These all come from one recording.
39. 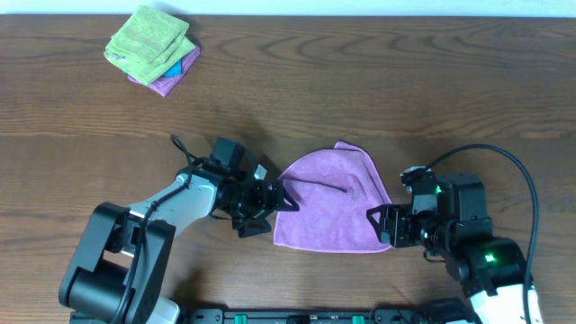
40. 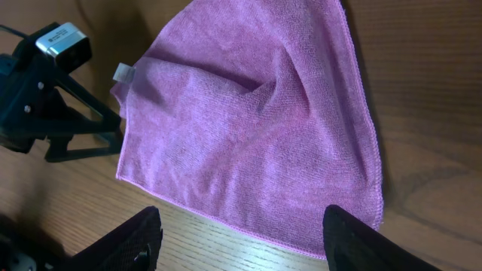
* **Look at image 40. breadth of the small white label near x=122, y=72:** 2.0 cm.
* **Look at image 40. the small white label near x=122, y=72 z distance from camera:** 26.8 cm.
